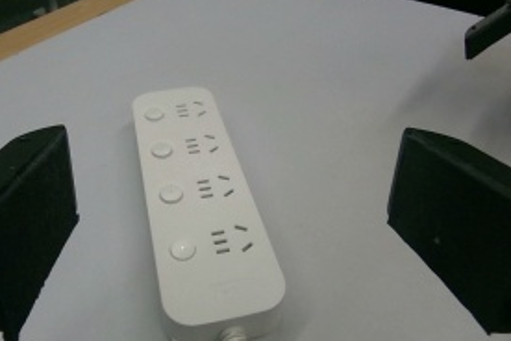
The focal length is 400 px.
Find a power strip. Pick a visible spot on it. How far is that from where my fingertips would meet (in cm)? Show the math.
Where the fingertips would meet: pixel (239, 174), depth ≈ 11.2 cm
Power strip: pixel (221, 282), depth ≈ 21.7 cm
Ahead = object depth − fingertip depth = 21.7 − 11.2 = 10.5 cm
Right of the fingertips ≈ -0.1 cm
Down from the fingertips ≈ 6.0 cm
Distance = √(ahead² + right² + down²) = √(10.5² + (-0.1)² + 6.0²) = 12.1 cm
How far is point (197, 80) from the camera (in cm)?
40.6
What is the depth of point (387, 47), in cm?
44.3
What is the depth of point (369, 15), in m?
0.497
